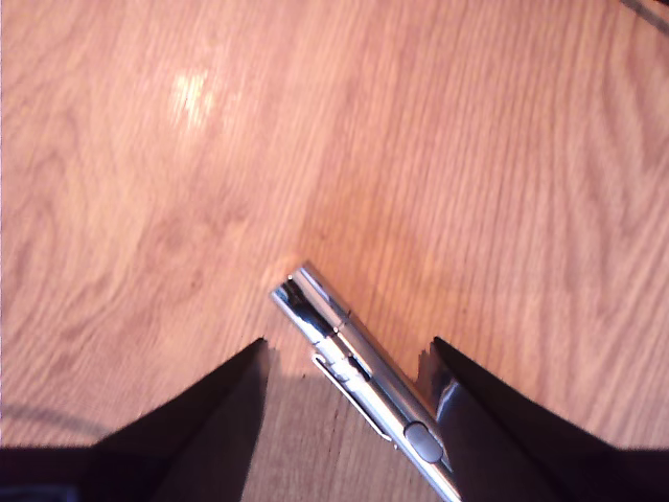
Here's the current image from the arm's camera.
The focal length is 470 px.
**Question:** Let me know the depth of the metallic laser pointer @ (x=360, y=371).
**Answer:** approximately 0.147 metres

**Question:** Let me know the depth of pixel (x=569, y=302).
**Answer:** approximately 0.174 metres

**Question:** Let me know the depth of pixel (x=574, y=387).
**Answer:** approximately 0.176 metres

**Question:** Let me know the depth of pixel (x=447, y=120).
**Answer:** approximately 0.165 metres

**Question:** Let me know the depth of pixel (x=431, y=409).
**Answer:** approximately 0.156 metres

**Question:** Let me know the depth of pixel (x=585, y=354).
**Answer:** approximately 0.176 metres

